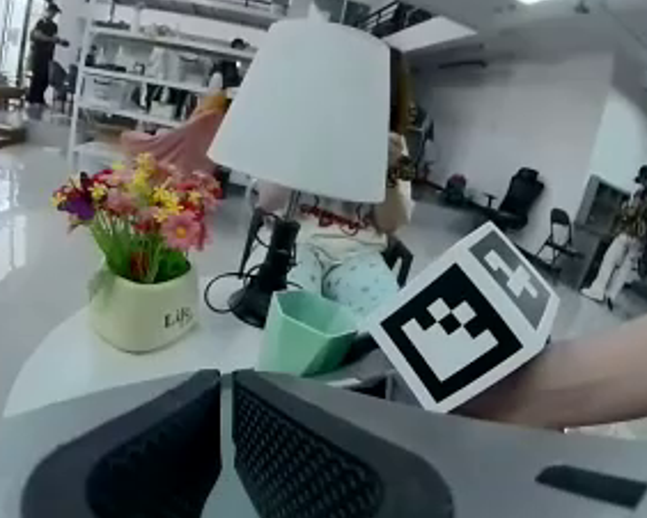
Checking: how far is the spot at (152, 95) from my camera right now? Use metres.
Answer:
2.99 meters
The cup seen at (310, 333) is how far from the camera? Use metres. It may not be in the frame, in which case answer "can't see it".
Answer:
0.25 meters
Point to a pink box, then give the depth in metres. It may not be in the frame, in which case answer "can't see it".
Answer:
can't see it
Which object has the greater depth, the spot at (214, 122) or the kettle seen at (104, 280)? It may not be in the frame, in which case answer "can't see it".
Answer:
can't see it
